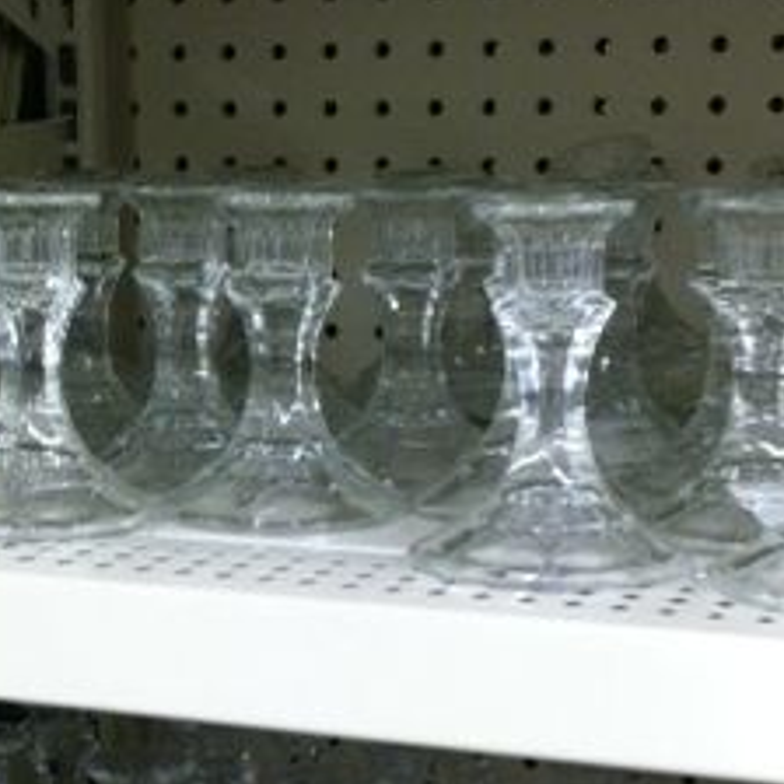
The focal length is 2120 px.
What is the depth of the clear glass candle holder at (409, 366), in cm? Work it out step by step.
Edge pixels: (409, 186), (409, 506)
True size ≈ 16.0 cm
Size in pixels = 506 − 186 = 320 px
Depth = focal length × true size ÷ size in pixels = 2120 × 16.0 ÷ 320 = 106.0 cm
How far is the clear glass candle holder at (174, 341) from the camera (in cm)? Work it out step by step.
Edge pixels: (188, 189), (166, 498)
True size ≈ 15.2 cm
Size in pixels = √((188 − 166)² + (498 − 189)²) = 310 px
Depth = focal length × true size ÷ size in pixels = 2120 × 15.2 ÷ 310 = 103.9 cm
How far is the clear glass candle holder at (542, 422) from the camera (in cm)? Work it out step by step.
Edge pixels: (542, 192), (539, 592)
True size ≈ 16.7 cm
Size in pixels = √((542 − 539)² + (592 − 192)²) = 400 px
Depth = focal length × true size ÷ size in pixels = 2120 × 16.7 ÷ 400 = 88.5 cm
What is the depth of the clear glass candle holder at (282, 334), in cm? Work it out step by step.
Edge pixels: (284, 191), (282, 535)
True size ≈ 15.8 cm
Size in pixels = √((284 − 282)² + (535 − 191)²) = 344 px
Depth = focal length × true size ÷ size in pixels = 2120 × 15.8 ÷ 344 = 97.4 cm
